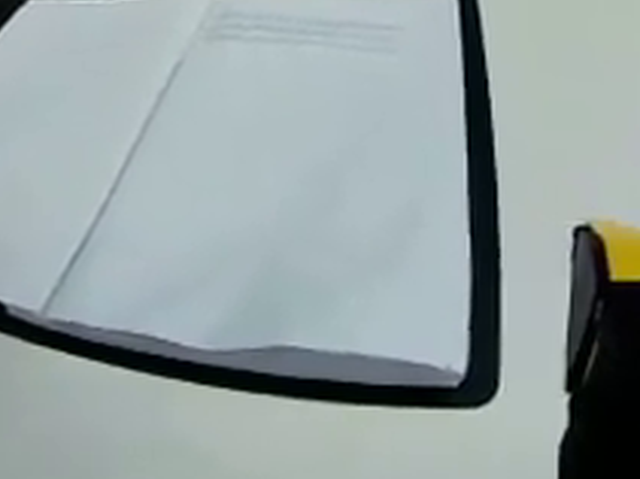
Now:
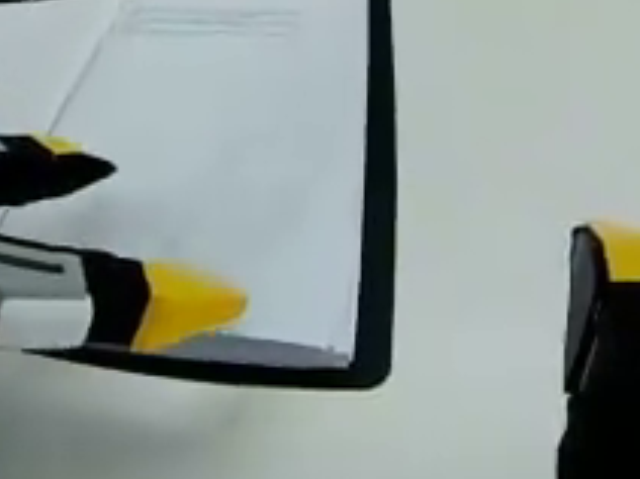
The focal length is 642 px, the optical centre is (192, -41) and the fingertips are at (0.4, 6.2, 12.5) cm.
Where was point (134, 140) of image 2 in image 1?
[229, 148]
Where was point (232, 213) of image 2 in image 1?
[334, 228]
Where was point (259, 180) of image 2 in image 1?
[361, 196]
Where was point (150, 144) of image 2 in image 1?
[245, 152]
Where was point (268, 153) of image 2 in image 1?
[367, 168]
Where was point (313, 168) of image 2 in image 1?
[415, 186]
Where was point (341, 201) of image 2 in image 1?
[446, 221]
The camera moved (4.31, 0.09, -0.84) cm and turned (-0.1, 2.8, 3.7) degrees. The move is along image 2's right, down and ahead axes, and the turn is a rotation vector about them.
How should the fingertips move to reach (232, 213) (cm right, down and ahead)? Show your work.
Match in image 1: (334, 228)
Lens distortion: too large to triangulate
Estimated depth ~ 29.1 cm
Right of the camera ~ 1.9 cm
Down from the camera ~ 12.2 cm
Offset = (right, down, depth) - fingertips = (1.9, 12.2, 29.1) - (0.4, 6.2, 12.5) = (1.5, 6.0, 16.6) cm
Between the fingers? no
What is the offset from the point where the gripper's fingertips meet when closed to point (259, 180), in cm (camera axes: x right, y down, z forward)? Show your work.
Match in image 1: (361, 196)
Lens distortion: too large to triangulate
Estimated depth ~ 30.7 cm
Right of the camera ~ 3.4 cm
Down from the camera ~ 11.1 cm
Offset = (right, down, depth) - fingertips = (3.4, 11.1, 30.7) - (0.4, 6.2, 12.5) = (3.0, 4.9, 18.2) cm
Between the fingers? no
